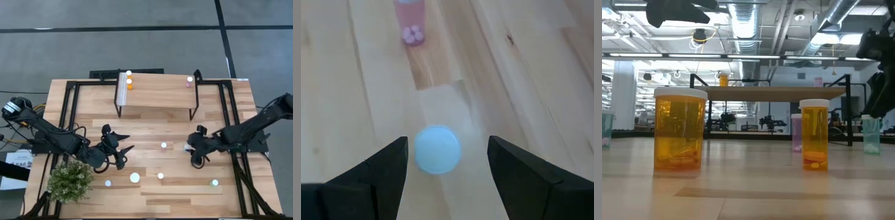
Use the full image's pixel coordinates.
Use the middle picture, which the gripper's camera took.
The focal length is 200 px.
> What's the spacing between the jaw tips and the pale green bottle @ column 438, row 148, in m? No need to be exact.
0.01 meters
